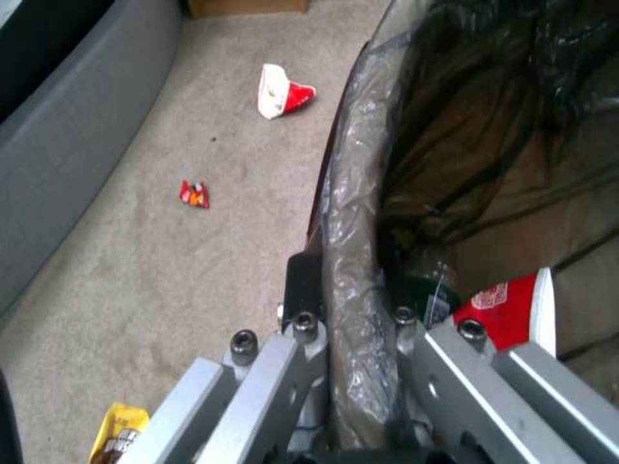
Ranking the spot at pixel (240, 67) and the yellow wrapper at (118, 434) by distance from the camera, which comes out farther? The more distant is the spot at pixel (240, 67).
